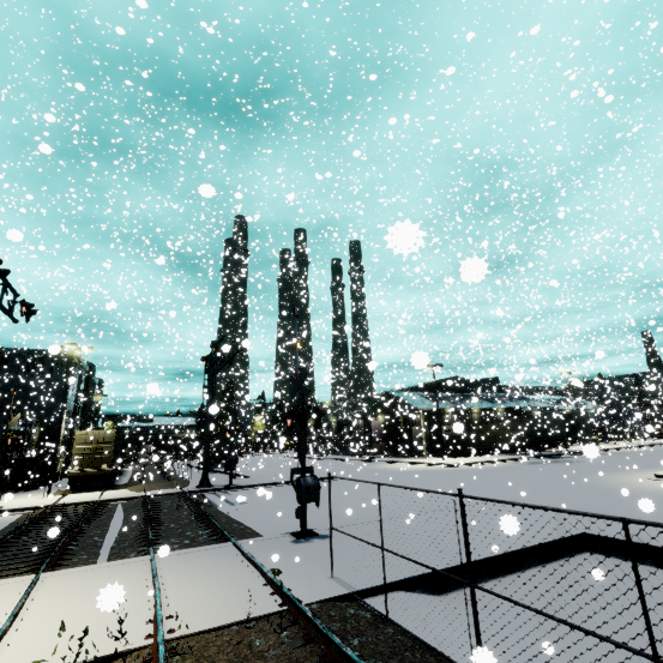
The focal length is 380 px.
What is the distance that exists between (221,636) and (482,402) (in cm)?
4957

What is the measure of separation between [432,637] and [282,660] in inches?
87.8

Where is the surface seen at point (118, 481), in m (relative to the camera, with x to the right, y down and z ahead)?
(-18.51, 13.08, 35.02)

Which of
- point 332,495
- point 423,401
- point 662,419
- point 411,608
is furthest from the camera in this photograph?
point 662,419

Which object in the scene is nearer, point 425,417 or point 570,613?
point 570,613

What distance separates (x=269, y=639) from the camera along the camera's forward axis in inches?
234

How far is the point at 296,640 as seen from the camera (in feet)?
19.0

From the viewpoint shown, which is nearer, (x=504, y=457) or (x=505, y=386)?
(x=504, y=457)

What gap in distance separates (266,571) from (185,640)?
2467 mm

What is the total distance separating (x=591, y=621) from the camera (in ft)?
21.6

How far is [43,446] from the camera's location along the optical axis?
50.8 metres

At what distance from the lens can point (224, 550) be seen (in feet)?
35.3

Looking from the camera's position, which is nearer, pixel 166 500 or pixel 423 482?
pixel 166 500

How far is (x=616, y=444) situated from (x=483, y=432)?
22738 millimetres

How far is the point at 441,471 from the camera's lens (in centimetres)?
3081

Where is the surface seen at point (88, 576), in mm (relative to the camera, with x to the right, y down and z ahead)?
(-5586, 5648, 9369)

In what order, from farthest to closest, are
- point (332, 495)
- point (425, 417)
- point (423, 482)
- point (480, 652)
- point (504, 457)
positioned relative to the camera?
point (425, 417), point (504, 457), point (423, 482), point (332, 495), point (480, 652)

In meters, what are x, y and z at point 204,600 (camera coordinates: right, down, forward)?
(-2.34, 5.02, 7.48)

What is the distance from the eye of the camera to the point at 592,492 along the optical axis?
1780 cm

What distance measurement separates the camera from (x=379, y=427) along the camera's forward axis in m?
53.2

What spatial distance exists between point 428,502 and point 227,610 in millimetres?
12667

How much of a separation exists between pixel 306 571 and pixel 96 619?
12.8 ft

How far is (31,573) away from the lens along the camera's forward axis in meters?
10.1
